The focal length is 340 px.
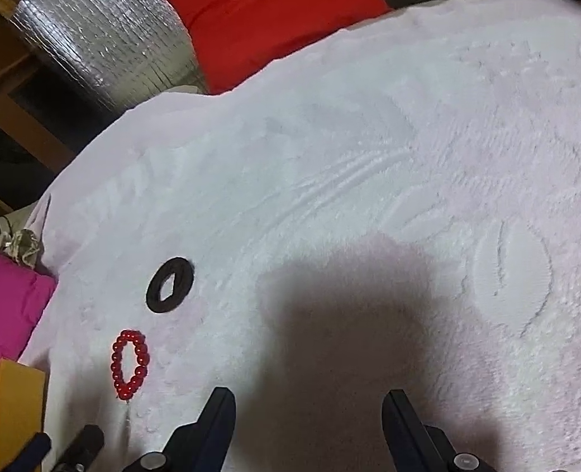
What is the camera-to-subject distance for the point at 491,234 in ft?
0.488

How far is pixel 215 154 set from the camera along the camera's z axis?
0.376 meters

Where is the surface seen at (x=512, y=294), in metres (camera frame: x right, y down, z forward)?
(0.097, 0.021, 0.127)

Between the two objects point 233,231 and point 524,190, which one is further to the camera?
point 233,231

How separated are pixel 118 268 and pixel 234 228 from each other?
183mm

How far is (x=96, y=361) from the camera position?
0.277 meters

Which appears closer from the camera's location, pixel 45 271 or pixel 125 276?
pixel 125 276

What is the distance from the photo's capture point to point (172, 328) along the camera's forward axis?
232 millimetres

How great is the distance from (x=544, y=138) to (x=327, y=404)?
0.202 m

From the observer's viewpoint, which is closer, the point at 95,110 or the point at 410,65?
the point at 410,65

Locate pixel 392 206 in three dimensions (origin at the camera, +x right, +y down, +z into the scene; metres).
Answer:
(0.057, -0.018, 0.189)

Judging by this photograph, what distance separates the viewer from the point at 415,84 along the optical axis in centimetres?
26.2

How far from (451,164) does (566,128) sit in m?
0.090

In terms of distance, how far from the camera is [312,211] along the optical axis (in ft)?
0.721

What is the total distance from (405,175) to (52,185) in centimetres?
77.9

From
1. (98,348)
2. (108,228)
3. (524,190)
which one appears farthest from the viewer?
(108,228)

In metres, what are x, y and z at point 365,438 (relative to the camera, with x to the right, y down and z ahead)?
(0.031, 0.083, 0.122)

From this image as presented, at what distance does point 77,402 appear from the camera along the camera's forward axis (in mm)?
261

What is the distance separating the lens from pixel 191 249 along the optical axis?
0.904 ft

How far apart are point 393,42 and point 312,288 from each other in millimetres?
322

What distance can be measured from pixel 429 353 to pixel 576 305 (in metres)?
0.072

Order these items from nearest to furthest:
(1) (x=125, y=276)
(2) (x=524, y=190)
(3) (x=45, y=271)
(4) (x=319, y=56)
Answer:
(2) (x=524, y=190) < (1) (x=125, y=276) < (4) (x=319, y=56) < (3) (x=45, y=271)

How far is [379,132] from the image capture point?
0.239m
